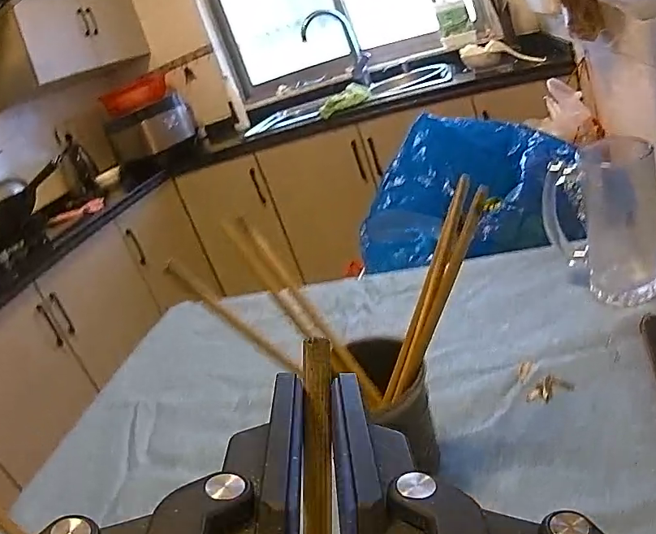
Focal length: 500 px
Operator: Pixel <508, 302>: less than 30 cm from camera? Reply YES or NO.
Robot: NO
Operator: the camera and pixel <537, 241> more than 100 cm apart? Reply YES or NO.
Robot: NO
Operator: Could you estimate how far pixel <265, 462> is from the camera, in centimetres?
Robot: 8.6
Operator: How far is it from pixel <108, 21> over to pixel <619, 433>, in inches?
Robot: 87.9
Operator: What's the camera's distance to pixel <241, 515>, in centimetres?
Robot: 7.4
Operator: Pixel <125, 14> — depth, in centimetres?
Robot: 190.9
